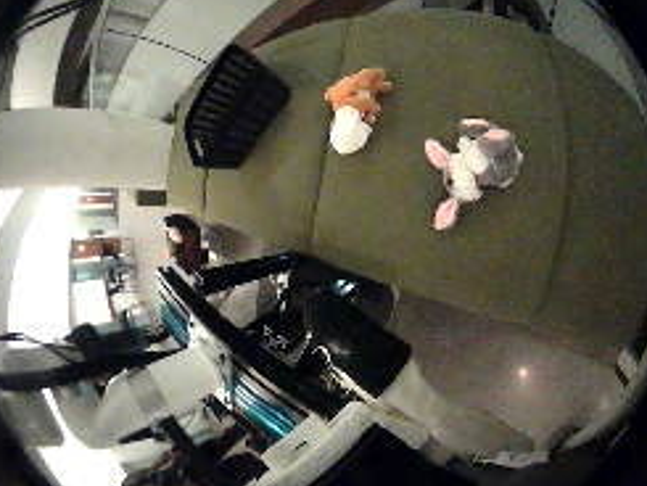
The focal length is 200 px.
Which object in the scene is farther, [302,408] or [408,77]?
[408,77]

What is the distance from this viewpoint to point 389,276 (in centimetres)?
42.6

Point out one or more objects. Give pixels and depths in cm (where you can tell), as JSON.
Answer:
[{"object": "grey plush", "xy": [479, 165], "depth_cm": 24.6}, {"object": "counter", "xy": [558, 120]}, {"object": "orange plush", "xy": [355, 104], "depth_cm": 33.0}]

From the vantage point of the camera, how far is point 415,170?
1.197 feet

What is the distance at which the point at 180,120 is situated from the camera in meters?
0.86

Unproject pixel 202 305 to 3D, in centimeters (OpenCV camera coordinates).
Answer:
(-25.7, 13.6, 37.1)

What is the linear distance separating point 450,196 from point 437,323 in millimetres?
692

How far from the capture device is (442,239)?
1.181 ft

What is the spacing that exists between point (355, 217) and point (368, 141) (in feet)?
0.57

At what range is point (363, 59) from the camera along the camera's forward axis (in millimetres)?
372

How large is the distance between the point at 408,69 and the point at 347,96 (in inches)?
7.04

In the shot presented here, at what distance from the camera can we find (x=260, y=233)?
605 millimetres

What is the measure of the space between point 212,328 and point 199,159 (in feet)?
1.73

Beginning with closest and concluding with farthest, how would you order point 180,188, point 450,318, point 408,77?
point 408,77, point 450,318, point 180,188

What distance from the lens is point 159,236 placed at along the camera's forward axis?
7.947 feet

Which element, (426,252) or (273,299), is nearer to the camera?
(426,252)

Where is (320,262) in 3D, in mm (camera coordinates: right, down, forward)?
(-8, 63, 624)

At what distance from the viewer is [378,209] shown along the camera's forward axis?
0.41m
